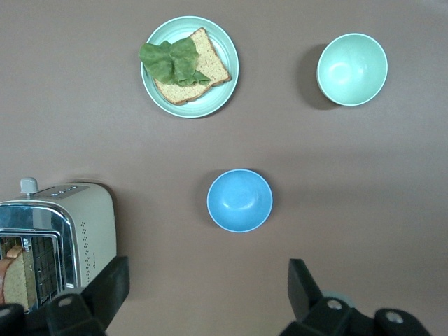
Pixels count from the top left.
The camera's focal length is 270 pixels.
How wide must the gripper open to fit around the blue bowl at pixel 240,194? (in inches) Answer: 5.4
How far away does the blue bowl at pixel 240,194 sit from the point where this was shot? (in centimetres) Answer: 60.2
